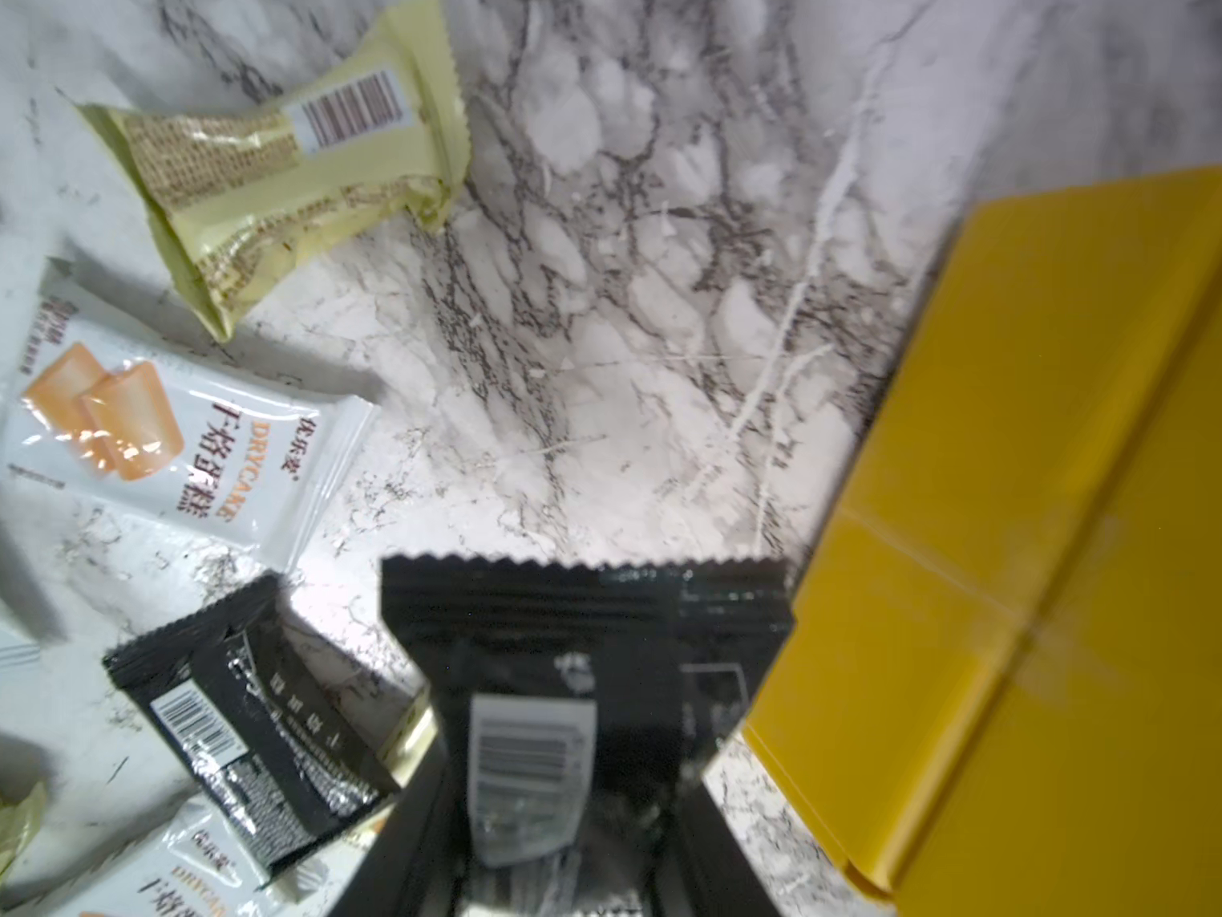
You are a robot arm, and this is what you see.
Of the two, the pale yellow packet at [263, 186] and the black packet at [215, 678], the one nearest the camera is the pale yellow packet.
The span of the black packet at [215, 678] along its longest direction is 0.076 meters.
